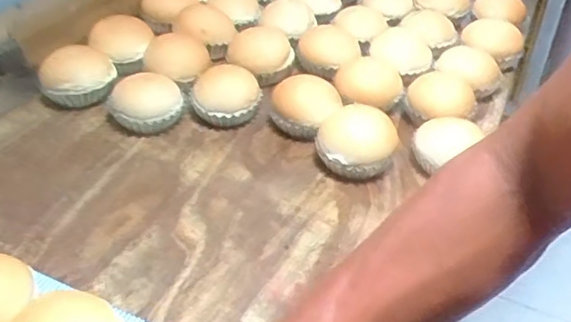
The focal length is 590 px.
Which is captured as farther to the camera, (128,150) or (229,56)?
(229,56)

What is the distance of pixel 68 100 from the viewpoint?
30.64 inches

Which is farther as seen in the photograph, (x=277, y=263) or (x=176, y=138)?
(x=176, y=138)

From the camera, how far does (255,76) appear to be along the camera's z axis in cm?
82.9

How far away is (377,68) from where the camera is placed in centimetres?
83.8

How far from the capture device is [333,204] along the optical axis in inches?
27.02

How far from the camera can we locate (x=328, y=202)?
0.69m

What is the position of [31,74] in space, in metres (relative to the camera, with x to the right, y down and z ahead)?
(-0.336, -0.114, 0.786)

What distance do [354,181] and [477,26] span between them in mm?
395

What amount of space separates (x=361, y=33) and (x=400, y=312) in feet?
2.10

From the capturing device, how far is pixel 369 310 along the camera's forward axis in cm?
34.6

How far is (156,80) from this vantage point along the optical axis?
0.77 meters

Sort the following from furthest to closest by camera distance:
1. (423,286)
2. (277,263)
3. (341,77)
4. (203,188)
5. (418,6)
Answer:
1. (418,6)
2. (341,77)
3. (203,188)
4. (277,263)
5. (423,286)

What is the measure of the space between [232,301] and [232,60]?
42.4cm

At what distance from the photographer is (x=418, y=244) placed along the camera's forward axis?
1.134 feet

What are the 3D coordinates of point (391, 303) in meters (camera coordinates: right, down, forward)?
(0.061, 0.083, 0.345)

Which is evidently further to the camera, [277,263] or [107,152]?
[107,152]

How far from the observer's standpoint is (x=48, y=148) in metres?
0.74

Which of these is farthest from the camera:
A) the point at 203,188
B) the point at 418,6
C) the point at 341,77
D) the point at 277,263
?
the point at 418,6

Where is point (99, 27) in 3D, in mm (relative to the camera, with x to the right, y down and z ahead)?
(-267, -192, 856)

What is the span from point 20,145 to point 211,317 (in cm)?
35.2

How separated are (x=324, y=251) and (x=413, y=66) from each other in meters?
0.36

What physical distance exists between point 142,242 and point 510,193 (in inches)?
16.03
